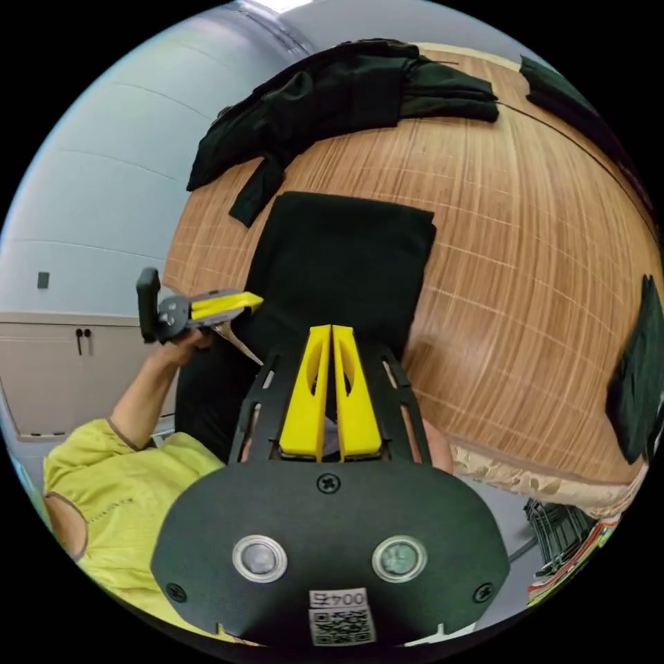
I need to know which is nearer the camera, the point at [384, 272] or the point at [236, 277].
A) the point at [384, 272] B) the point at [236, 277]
A)
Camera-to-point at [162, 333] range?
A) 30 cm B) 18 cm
A)
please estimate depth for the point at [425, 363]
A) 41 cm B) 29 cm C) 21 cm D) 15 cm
B)
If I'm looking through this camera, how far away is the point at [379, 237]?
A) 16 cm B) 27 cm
B)
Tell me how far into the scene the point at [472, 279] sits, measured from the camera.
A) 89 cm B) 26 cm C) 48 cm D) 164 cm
B)
